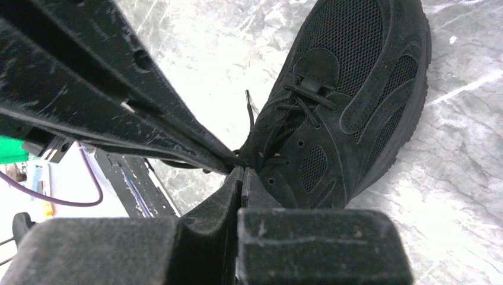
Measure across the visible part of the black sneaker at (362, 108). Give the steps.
Physical span ~ 10.4 cm
Edges: (282, 69), (412, 133)
Span in pixels = sqrt((412 - 282)**2 + (133 - 69)**2) = 145 px
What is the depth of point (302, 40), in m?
0.173
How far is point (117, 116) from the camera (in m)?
0.102
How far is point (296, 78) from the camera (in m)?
0.169
